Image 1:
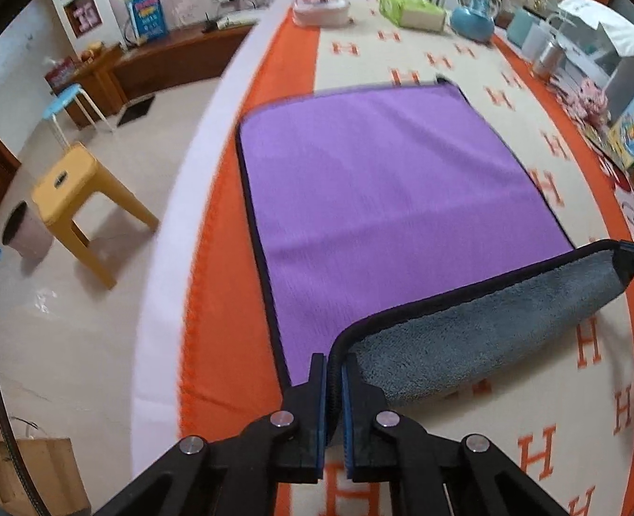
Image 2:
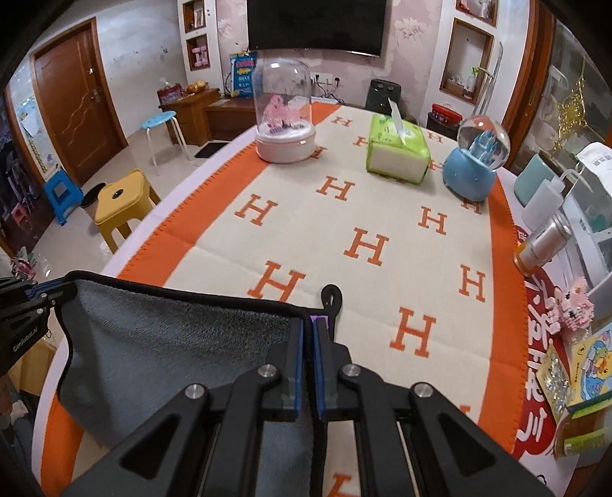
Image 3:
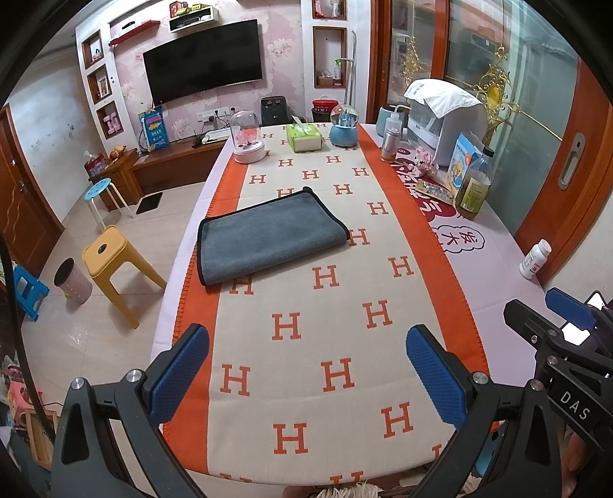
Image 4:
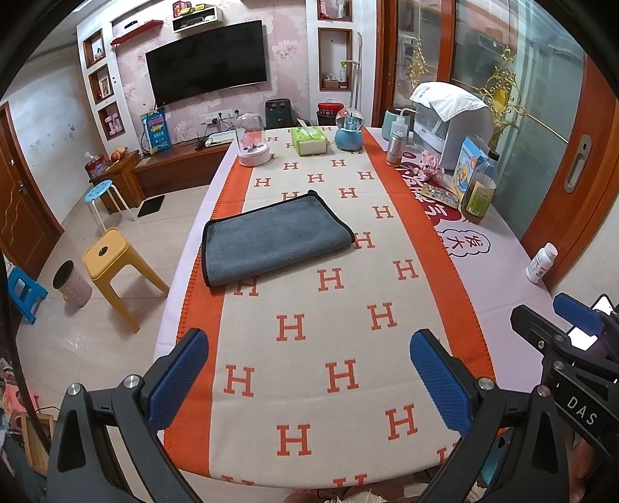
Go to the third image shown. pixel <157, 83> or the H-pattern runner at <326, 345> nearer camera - the H-pattern runner at <326, 345>
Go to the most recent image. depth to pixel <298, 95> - 1.860 m
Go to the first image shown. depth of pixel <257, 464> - 0.056 m
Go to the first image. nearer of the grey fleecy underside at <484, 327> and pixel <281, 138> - the grey fleecy underside at <484, 327>
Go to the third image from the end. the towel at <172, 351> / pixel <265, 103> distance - 0.355 m
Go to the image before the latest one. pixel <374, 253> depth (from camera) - 0.447 m
